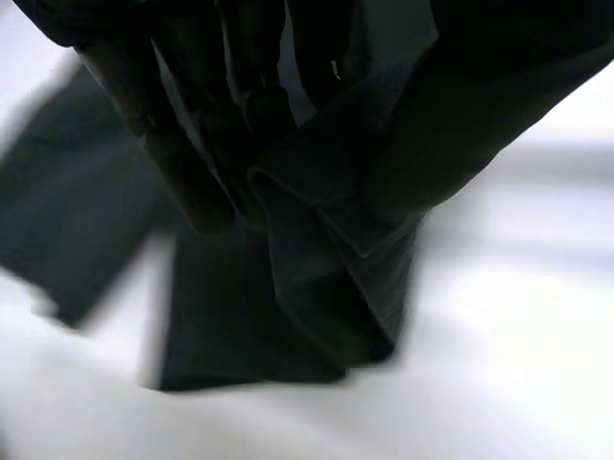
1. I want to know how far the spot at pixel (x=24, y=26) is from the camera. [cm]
Roughly 55.1 cm from the viewpoint.
